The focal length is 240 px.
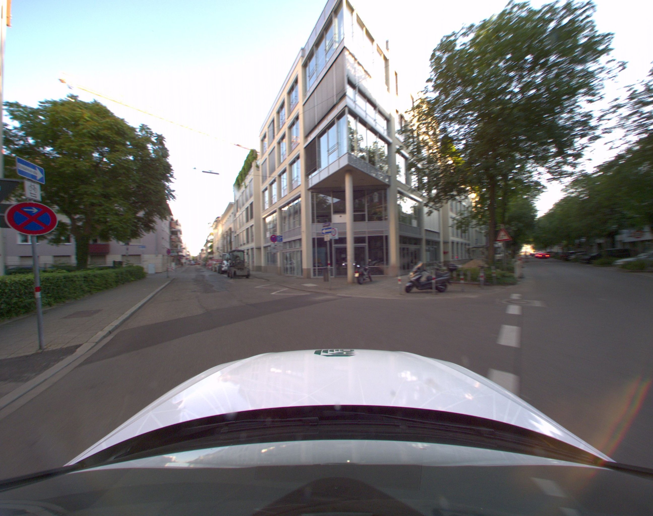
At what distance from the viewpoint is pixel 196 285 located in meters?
16.8

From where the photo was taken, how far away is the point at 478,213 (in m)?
20.4

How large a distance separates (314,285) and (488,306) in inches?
360

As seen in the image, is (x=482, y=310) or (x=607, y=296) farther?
(x=607, y=296)

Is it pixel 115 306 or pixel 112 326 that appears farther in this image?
pixel 115 306

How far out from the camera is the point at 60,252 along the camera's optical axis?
1221 inches

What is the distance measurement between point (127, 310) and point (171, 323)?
11.0 ft

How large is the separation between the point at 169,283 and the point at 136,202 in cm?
777

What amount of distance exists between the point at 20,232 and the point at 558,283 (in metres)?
19.6

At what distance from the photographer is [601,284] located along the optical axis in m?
12.0

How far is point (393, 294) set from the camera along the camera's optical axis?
34.3 feet

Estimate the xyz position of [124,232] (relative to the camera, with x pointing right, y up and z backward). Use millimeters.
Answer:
(-14039, 1624, -16602)

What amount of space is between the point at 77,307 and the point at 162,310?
3.56 m

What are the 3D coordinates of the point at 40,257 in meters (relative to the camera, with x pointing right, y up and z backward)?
(-35.93, -0.14, -30.17)

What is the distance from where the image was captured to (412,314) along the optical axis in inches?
264

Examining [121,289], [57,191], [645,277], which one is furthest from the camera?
[57,191]

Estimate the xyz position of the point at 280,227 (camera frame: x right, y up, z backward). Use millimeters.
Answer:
(-4938, 2752, -23773)

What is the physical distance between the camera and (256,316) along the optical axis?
6.78 meters

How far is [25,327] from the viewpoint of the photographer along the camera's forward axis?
20.2ft

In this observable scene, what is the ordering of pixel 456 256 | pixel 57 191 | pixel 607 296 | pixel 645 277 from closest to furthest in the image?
pixel 607 296 < pixel 645 277 < pixel 57 191 < pixel 456 256

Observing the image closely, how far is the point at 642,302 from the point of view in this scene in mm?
7501

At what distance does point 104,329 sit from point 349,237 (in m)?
11.2

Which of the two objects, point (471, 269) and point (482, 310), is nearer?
point (482, 310)
